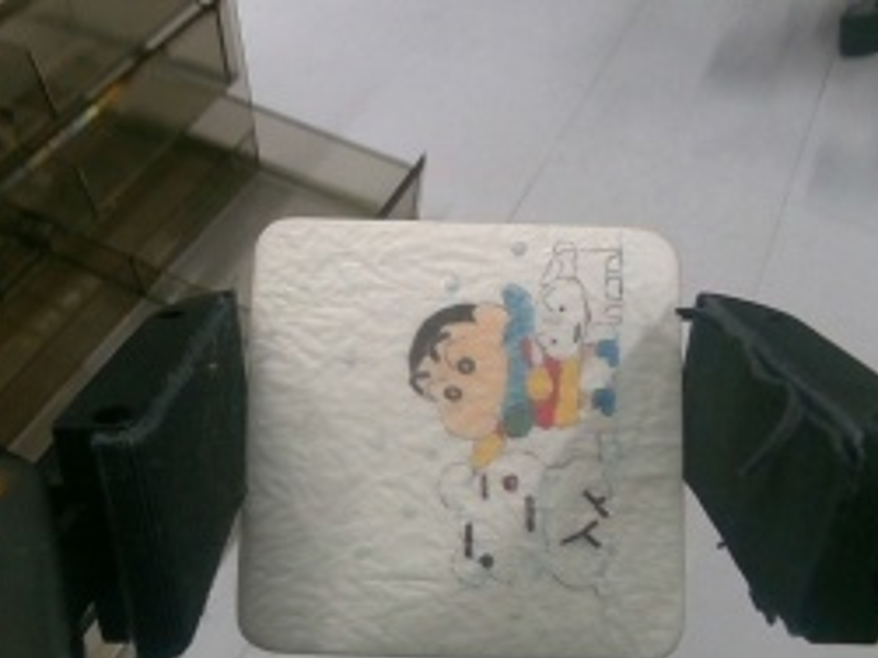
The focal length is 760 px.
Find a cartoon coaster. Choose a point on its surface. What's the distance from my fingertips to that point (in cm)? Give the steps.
Where the fingertips would meet: pixel (446, 387), depth ≈ 10.8 cm
Cartoon coaster: pixel (459, 516), depth ≈ 9.0 cm
Forward = object depth - fingertip depth = 9.0 - 10.8 = -1.8 cm
Right of the fingertips ≈ 0.1 cm
Down from the fingertips ≈ 1.6 cm
Distance = √(forward² + right² + down²) = √((-1.8)² + 0.1² + 1.6²) = 2.4 cm
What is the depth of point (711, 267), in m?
0.276
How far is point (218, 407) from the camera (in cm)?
8.3
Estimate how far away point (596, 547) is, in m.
0.090
